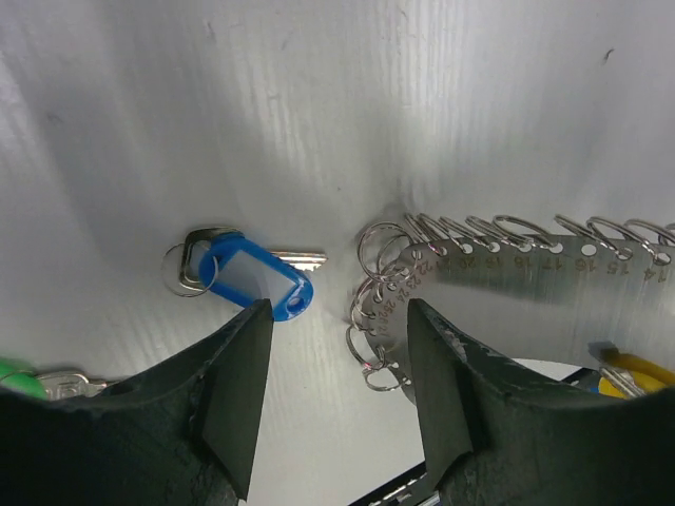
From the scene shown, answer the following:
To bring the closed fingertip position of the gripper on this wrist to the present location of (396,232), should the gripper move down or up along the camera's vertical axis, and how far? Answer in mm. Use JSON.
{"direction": "up", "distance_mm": 27}

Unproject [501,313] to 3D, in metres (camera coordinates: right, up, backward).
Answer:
(0.057, -0.022, -0.149)

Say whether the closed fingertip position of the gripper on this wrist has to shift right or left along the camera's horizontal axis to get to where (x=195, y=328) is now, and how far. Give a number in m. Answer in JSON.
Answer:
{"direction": "left", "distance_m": 0.050}

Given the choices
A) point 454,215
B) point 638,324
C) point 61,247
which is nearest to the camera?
point 61,247

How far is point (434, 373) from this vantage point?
102mm

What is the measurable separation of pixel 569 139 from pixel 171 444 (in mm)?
199

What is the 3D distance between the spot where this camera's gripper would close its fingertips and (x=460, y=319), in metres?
0.048

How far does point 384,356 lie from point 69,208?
13.0 cm

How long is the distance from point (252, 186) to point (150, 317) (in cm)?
5.6

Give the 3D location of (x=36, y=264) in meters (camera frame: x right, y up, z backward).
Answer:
(-0.084, -0.003, -0.112)

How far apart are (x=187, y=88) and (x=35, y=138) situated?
0.038 m

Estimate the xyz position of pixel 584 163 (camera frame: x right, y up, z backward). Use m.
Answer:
(0.120, 0.044, -0.203)

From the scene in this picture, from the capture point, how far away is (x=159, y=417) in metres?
0.057

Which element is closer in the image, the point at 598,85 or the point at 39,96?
the point at 39,96

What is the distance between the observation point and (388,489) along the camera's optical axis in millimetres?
288

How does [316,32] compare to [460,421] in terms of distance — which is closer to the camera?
[460,421]

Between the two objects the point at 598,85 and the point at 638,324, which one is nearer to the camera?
the point at 638,324

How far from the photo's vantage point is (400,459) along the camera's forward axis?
0.895 ft

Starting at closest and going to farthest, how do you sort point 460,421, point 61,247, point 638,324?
1. point 460,421
2. point 61,247
3. point 638,324

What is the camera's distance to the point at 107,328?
0.428 feet

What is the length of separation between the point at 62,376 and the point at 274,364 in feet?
0.246

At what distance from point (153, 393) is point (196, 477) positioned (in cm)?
1.7

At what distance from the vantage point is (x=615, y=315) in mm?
135

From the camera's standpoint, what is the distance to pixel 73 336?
127mm

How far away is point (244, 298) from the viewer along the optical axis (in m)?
0.147

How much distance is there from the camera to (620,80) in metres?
0.185

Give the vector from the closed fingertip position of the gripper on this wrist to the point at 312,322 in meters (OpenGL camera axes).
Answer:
(-0.011, -0.010, -0.022)
